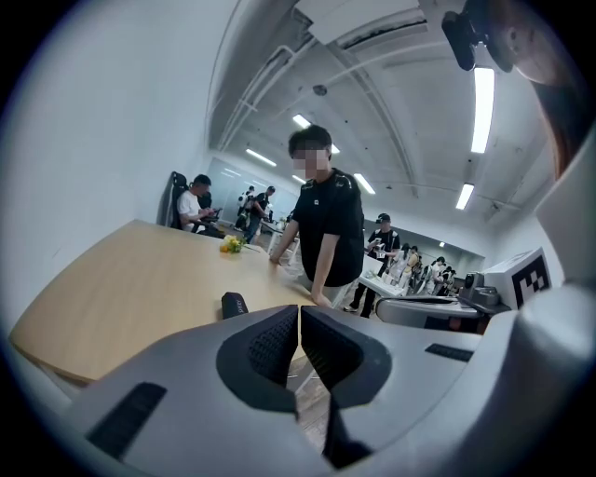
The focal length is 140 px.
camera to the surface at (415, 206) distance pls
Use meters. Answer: 3.875 m from the camera.
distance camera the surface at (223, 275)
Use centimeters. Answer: About 57.1 cm.
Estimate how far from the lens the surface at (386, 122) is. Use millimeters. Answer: I'd say 1925 mm.
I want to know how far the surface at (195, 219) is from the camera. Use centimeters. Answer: I'd estimate 142.8 cm.
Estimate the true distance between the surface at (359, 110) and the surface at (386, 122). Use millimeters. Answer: Roughly 572 mm.
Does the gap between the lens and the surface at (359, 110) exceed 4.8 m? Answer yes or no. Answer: no
